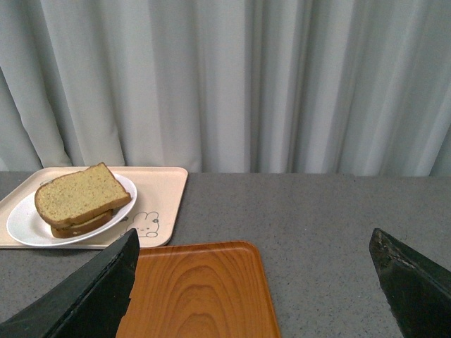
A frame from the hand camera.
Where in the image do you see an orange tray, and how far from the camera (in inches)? <194, 289>, 16.1 inches
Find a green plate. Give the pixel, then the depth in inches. not in view
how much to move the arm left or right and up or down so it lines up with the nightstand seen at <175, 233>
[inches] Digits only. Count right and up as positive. nightstand not visible
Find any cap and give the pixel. not in this picture
